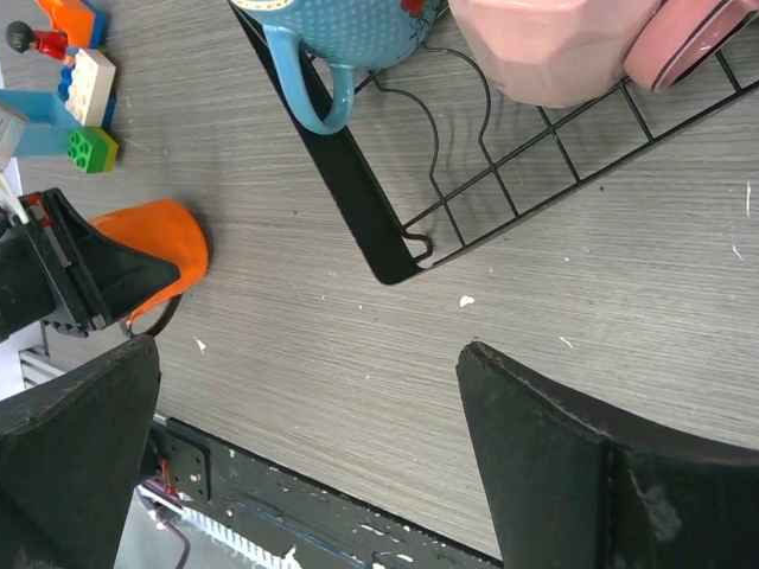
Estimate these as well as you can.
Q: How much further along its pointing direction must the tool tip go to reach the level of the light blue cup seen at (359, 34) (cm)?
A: The gripper's remaining advance to be level with the light blue cup seen at (359, 34) is 17.9 cm.
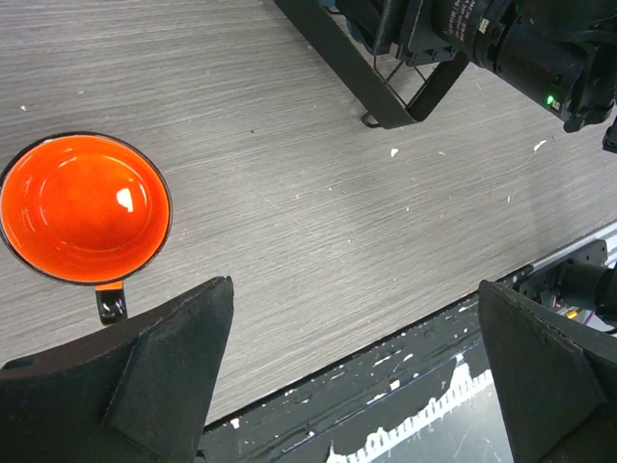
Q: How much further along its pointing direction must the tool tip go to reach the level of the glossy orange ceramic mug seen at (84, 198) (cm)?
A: The gripper's remaining advance to be level with the glossy orange ceramic mug seen at (84, 198) is 13.4 cm.
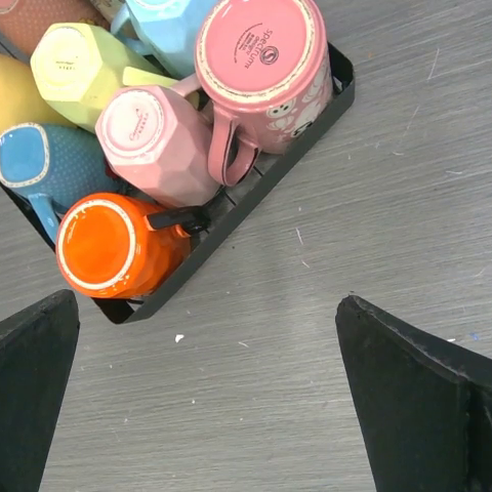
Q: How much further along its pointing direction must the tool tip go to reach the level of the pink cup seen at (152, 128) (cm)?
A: The gripper's remaining advance to be level with the pink cup seen at (152, 128) is 17.8 cm.
